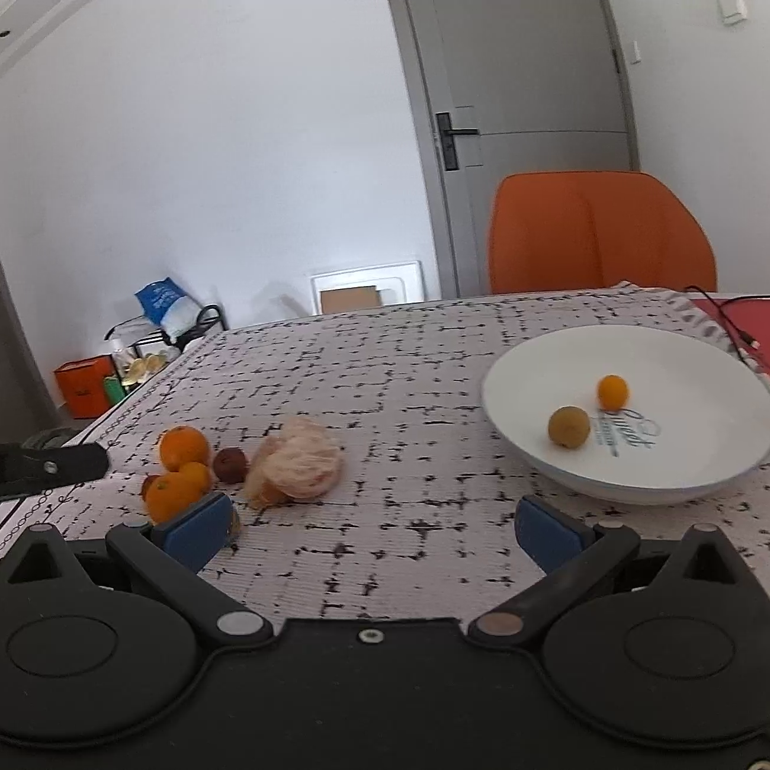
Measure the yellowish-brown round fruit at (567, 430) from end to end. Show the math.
Actual size: about 2.6 cm
Endpoints: (562, 446), (576, 406)
Size in the image = sqrt((576 - 562)^2 + (446 - 406)^2) = 42 px
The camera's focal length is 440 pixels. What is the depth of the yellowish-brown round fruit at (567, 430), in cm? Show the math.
Distance = focal length * actual size / size in the image = 440 * 2.6 / 42 = 27.2 cm
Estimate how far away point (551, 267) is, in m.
0.729
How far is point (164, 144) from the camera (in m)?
1.642
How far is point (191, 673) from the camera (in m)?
0.044
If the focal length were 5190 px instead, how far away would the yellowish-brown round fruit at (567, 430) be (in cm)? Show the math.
Distance = focal length * actual size / size in the image = 5190 * 2.6 / 42 = 321.3 cm
